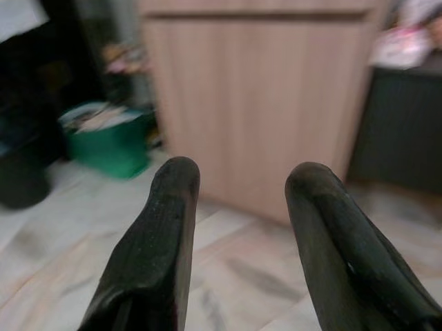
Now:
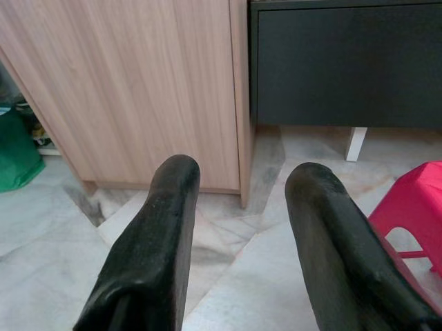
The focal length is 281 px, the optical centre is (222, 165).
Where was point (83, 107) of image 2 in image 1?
[203, 130]
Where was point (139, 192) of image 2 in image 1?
[223, 208]
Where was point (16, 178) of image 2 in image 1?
[130, 170]
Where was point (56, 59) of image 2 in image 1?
[194, 91]
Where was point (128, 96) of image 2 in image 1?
[242, 130]
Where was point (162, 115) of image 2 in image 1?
[267, 152]
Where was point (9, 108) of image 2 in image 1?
[139, 114]
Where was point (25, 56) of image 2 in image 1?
[171, 85]
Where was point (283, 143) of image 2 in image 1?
[372, 197]
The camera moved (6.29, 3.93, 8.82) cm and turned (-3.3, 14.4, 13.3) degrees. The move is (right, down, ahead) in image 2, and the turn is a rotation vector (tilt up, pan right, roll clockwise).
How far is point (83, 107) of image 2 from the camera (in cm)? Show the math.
In image 1: (203, 130)
Lens distortion: small
With the camera's turn undone = (203, 130) rotated by (3.3, -14.4, -13.3) degrees = (119, 125)
Disparity in x = 119 - 83 = 36 px
Pixels from centre = 119 - 222 = -103 px
Depth = (focal length * move right - pixels from centre * move ahead) / disparity = (281 * 6.29 - (-103) * 8.82) / 36 = (1767.49 - (-908.46)) / 36 = 2675.95 / 36 = 74.3 cm
